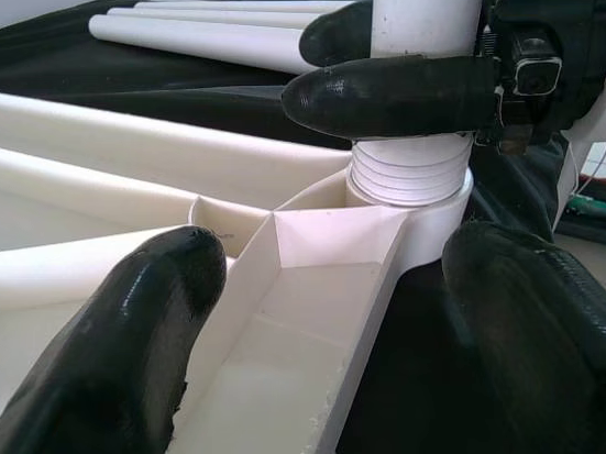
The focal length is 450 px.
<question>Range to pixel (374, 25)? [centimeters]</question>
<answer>16.1 cm</answer>
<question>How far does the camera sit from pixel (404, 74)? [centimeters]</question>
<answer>13.9 cm</answer>
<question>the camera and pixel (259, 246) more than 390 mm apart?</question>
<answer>no</answer>
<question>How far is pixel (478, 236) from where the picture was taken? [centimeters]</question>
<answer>9.0 cm</answer>
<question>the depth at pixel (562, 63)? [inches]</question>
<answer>5.3 in</answer>
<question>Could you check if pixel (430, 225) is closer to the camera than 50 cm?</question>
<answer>yes</answer>
